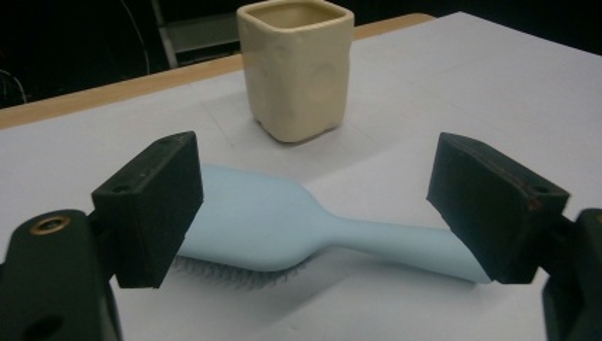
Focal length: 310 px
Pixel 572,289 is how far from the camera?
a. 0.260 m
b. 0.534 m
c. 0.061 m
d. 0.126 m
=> c
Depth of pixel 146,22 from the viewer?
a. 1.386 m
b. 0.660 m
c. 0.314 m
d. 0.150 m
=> a
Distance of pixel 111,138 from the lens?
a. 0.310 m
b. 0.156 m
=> a
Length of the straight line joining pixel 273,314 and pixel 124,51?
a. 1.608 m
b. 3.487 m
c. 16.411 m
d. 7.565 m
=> a
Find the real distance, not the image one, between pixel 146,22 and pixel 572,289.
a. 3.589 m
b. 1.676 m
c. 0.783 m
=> b
